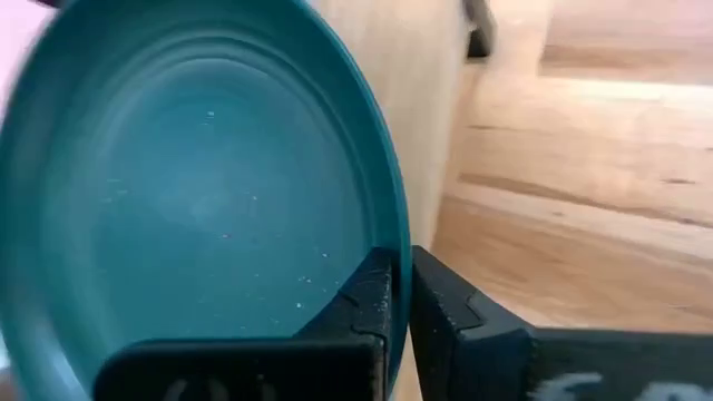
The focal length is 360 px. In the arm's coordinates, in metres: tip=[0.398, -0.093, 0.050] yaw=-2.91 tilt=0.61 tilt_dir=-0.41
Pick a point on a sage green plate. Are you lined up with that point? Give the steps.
Sage green plate: pixel (202, 195)
Going straight down, the gripper lands at: (450, 243)
Offset right in the image ≈ -0.078 m
Offset up in the image ≈ 0.022 m
Image right, in the arm's axes = (cos(yaw), sin(yaw)) = (cos(-2.91), sin(-2.91)) = (-0.973, -0.230)
Image up, in the arm's axes = (-sin(yaw), cos(yaw)) = (0.230, -0.973)
Move = offset right × image right + offset up × image up = -0.078 × (-0.973, -0.230) + 0.022 × (0.230, -0.973) = (0.081, -0.003) m
Target = tip + move = (0.398, -0.093) + (0.081, -0.003) = (0.479, -0.096) m
Length of the move = √(0.081² + (-0.003)²) = 0.081 m
Lined up (within 0.02 m)? 0.081 ≥ 0.02, so no
